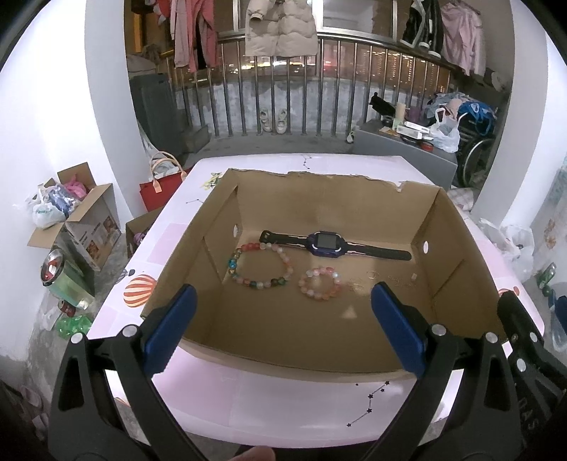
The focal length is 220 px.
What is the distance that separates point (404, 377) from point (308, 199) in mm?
248

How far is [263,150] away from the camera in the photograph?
1.685 metres

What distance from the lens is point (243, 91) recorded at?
170.4 centimetres

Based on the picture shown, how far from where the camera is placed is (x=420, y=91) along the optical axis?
150.5cm

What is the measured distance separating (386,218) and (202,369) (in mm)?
302

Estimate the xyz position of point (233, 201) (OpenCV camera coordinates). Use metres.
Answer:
(-0.070, -0.033, 0.290)

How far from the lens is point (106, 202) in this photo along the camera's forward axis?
2.707 ft

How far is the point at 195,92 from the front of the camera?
5.549ft

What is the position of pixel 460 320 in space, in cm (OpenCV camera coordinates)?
(18.8, 10.0, 15.9)

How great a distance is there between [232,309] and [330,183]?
0.196 metres

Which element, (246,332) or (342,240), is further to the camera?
(342,240)

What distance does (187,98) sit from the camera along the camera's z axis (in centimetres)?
173.5

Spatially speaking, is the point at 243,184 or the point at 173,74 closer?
the point at 243,184

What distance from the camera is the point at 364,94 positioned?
1654 mm

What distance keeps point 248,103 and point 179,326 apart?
209.9 cm

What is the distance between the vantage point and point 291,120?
1.885m

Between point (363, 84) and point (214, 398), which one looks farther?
point (363, 84)
